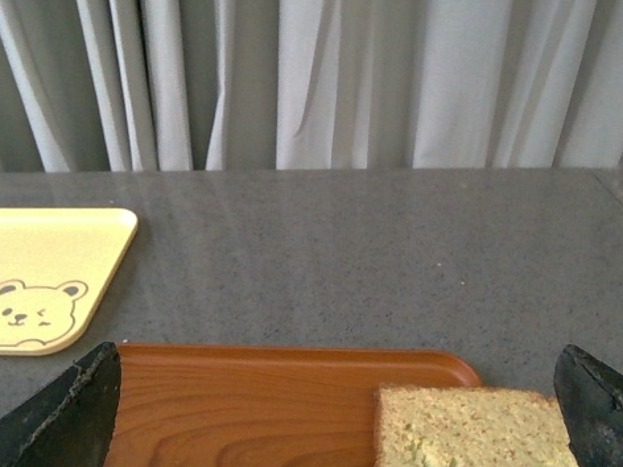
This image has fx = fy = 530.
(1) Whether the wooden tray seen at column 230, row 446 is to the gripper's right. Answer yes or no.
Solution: no
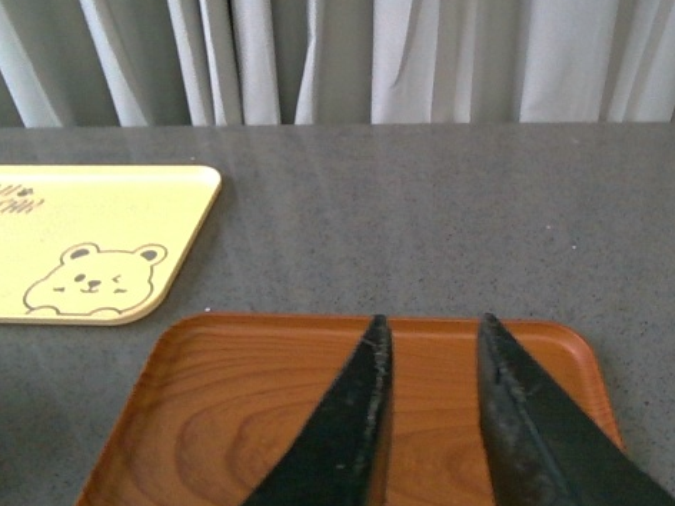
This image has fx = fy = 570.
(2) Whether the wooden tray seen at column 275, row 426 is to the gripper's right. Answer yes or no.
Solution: no
